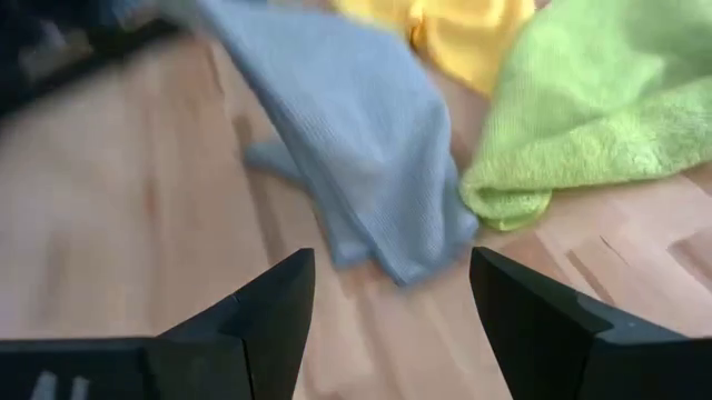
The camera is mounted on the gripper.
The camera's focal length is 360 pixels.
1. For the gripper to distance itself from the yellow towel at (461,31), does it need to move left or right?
left
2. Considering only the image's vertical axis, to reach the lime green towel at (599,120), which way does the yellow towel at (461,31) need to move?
down
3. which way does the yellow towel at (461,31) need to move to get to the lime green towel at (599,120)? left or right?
right
